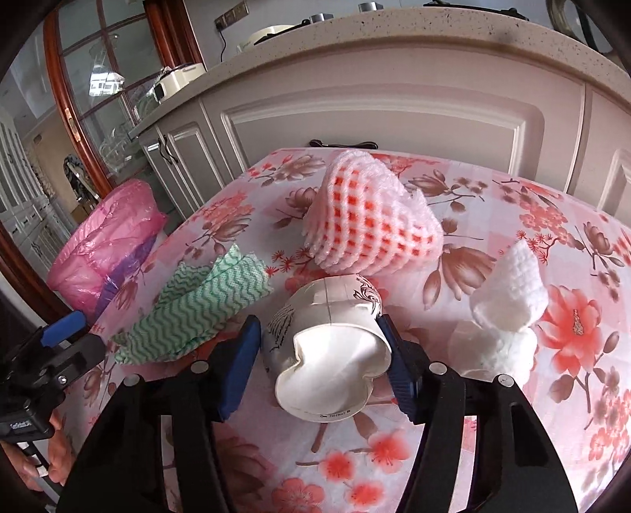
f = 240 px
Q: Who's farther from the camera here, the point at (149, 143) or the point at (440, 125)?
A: the point at (149, 143)
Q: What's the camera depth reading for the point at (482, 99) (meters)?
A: 0.194 m
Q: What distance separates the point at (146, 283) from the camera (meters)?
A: 0.234 m
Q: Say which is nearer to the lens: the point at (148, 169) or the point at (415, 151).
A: the point at (415, 151)
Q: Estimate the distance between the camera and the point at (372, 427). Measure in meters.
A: 0.101 m
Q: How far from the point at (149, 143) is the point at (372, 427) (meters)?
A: 1.209 m
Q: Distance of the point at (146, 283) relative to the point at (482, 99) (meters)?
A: 0.457 m
